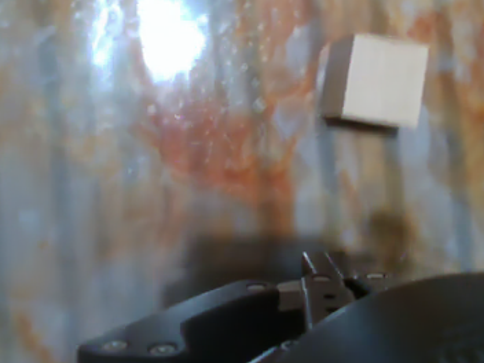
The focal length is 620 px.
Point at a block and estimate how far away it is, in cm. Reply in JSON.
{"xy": [376, 63], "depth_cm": 38.2}
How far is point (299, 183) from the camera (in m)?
0.43
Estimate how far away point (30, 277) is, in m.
0.41
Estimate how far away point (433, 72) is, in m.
0.43
